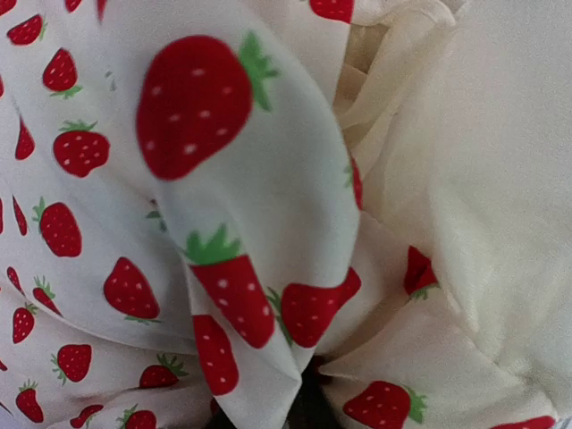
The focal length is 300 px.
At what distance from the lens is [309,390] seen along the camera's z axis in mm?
70
